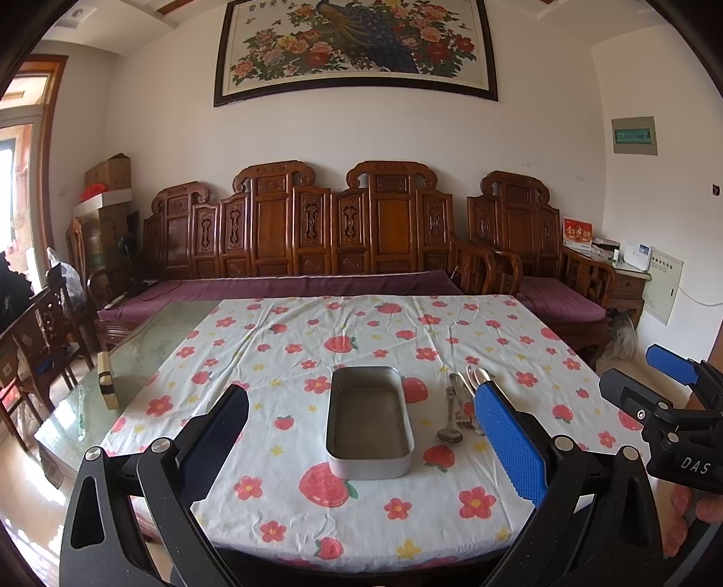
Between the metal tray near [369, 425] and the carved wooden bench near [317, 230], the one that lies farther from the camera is the carved wooden bench.
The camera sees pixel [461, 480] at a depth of 0.32m.
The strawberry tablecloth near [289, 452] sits 0.37m from the camera.
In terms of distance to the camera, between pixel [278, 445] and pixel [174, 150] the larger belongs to pixel [174, 150].
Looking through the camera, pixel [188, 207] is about 1.53m away.
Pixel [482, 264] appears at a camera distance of 1.15m.
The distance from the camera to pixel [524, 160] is 1.45m.
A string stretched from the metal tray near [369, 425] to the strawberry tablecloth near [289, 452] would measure 0.14m.
